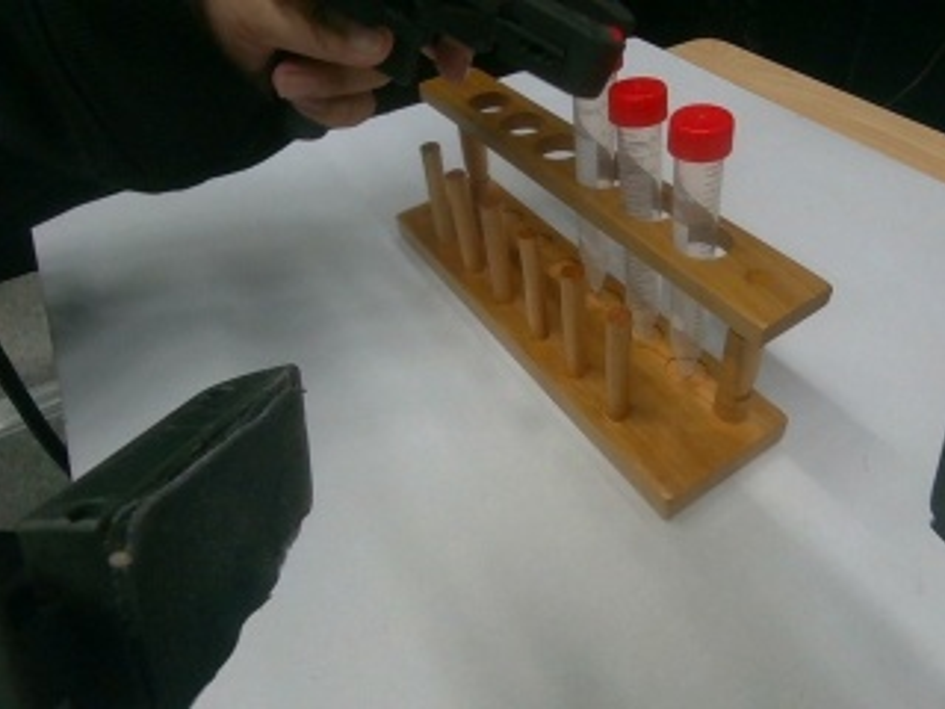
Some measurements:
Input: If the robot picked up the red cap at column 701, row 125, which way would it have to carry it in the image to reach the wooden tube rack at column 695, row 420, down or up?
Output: down
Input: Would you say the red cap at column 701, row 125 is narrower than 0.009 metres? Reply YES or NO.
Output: NO
